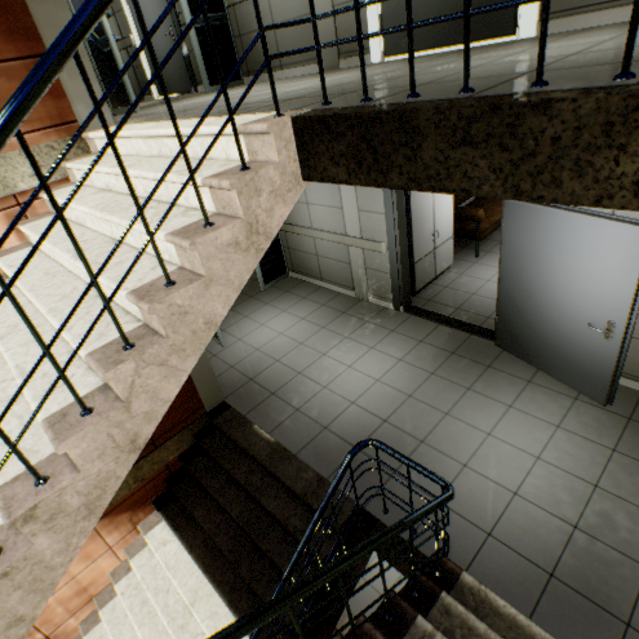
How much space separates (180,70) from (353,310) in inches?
220

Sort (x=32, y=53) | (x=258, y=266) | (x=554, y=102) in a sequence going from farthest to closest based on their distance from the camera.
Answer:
(x=258, y=266) → (x=32, y=53) → (x=554, y=102)

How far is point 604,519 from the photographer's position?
357 centimetres

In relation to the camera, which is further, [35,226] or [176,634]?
[176,634]

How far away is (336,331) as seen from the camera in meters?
6.57

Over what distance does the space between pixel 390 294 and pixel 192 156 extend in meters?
4.67

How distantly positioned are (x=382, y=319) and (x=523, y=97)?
17.7ft

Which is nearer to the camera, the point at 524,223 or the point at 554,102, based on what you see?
the point at 554,102

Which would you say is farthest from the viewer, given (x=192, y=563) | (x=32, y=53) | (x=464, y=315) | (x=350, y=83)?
(x=464, y=315)

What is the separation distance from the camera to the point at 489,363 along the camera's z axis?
17.6ft

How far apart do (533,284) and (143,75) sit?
881cm

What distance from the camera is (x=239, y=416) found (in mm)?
5337

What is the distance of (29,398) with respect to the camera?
191 centimetres

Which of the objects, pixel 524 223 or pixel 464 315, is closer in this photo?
pixel 524 223

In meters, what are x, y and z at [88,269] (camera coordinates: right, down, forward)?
(-0.90, -0.20, 1.59)

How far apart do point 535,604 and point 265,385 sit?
147 inches

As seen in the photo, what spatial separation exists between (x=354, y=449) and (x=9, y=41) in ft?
13.7

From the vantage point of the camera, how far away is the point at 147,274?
200 centimetres

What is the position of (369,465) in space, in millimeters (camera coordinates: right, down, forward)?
(533, 1544, 4398)

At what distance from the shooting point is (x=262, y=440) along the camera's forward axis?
493cm

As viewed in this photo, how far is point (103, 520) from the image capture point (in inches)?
193

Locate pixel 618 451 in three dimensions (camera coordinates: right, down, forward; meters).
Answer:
(2.90, 1.28, 4.06)

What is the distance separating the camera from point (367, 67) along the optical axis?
4.34 m
